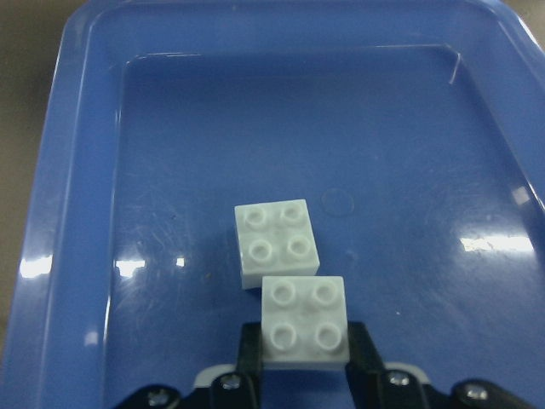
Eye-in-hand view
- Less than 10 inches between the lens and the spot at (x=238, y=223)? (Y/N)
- Y
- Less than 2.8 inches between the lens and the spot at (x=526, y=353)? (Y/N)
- N
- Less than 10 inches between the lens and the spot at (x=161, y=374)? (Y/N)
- Y
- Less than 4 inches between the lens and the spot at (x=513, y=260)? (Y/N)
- N
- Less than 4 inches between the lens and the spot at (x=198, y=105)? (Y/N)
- N
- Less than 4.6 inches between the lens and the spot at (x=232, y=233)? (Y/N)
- N
